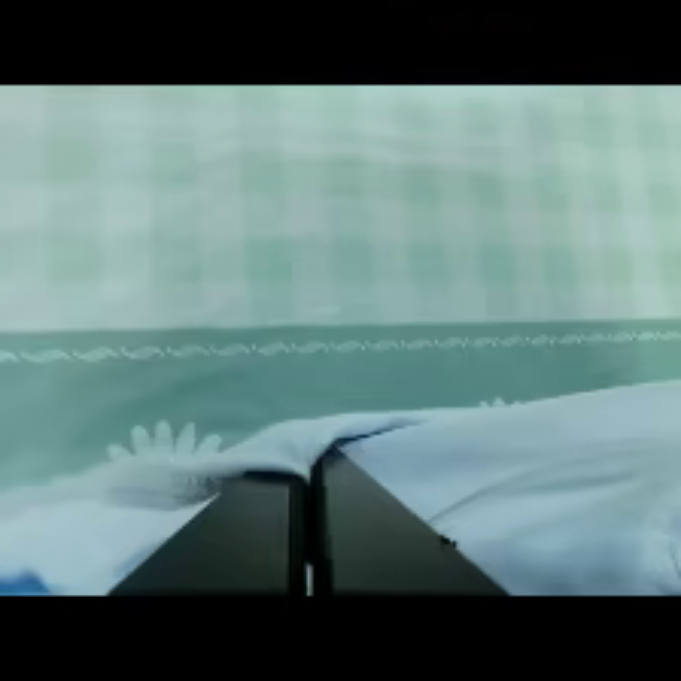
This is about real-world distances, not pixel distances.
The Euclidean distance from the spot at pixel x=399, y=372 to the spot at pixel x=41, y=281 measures 30 centimeters.
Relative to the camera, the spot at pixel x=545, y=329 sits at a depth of 70 centimeters.
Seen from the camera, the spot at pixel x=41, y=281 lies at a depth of 54 centimeters.
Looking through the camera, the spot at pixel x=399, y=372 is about 63 centimeters away.
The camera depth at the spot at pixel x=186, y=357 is 56 centimeters.
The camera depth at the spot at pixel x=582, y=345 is 71 centimeters.
